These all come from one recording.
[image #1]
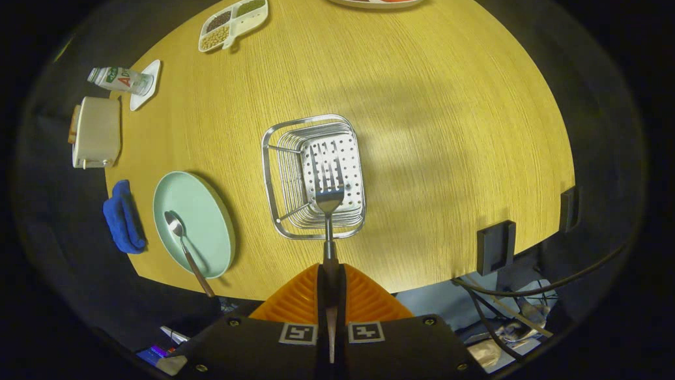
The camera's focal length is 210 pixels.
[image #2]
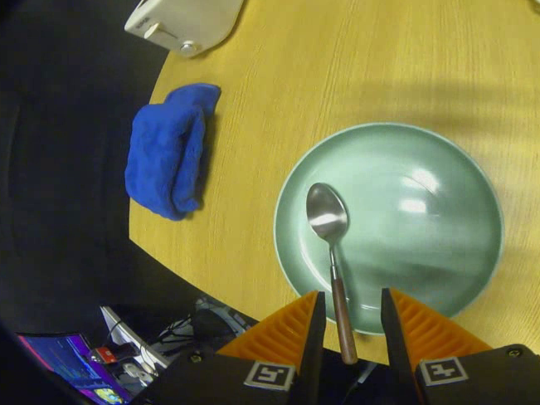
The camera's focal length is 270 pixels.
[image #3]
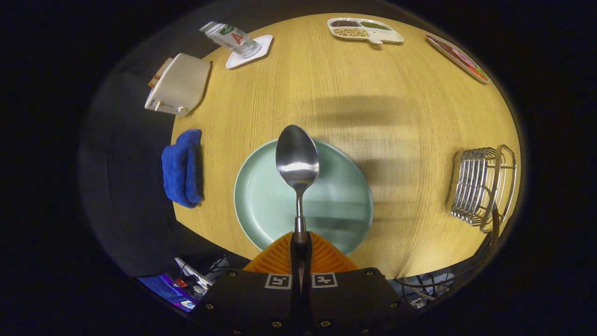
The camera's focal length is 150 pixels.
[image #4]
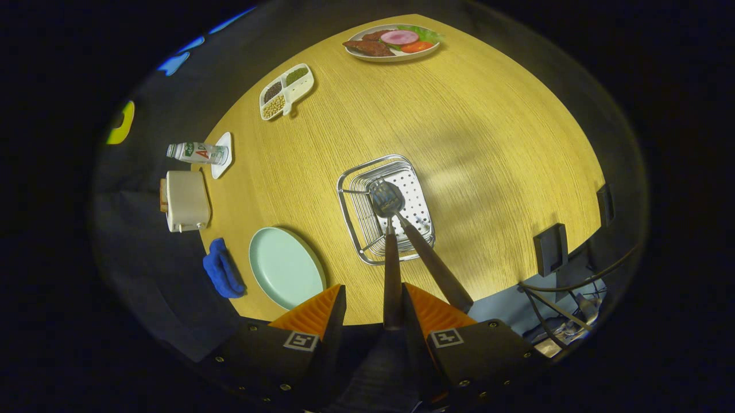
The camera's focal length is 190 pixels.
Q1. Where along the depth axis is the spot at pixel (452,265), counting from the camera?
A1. 9.5 inches.

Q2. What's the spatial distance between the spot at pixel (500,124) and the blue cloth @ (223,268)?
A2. Looks like 28.3 inches.

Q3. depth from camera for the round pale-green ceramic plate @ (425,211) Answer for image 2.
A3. Maybe 7.8 inches.

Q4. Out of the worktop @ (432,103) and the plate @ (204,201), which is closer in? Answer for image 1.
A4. It looks like the worktop is nearer.

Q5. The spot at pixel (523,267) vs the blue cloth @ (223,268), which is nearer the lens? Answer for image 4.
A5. The spot at pixel (523,267) is in front.

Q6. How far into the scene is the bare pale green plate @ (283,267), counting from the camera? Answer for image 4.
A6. Looks like 13.0 inches.

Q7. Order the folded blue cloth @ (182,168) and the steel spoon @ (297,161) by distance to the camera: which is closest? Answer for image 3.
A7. That would be the steel spoon.

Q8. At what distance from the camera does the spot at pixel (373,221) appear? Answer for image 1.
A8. It's 11.7 inches away.

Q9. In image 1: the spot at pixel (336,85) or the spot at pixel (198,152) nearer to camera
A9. It looks like the spot at pixel (336,85) is nearer.

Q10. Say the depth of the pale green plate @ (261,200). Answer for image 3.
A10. I'd estimate 8.8 inches.

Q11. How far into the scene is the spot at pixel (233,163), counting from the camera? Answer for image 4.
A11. Around 15.3 inches.

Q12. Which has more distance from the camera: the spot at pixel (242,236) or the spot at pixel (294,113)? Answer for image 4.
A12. Looks like the spot at pixel (242,236).

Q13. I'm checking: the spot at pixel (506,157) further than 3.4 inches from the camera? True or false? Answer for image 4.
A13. true

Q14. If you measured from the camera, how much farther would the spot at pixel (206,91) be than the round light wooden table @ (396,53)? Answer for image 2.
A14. Just about 5.2 inches.

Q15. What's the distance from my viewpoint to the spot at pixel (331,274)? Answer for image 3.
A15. 2.6 inches, roughly.

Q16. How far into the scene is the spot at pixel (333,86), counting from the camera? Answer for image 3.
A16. Roughly 7.5 inches.

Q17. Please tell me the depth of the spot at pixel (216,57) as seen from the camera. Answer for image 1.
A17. Around 10.1 inches.

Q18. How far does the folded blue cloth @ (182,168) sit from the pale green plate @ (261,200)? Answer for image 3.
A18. ~7.5 inches

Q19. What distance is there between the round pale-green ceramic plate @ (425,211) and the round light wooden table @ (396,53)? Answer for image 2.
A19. approx 7.5 inches

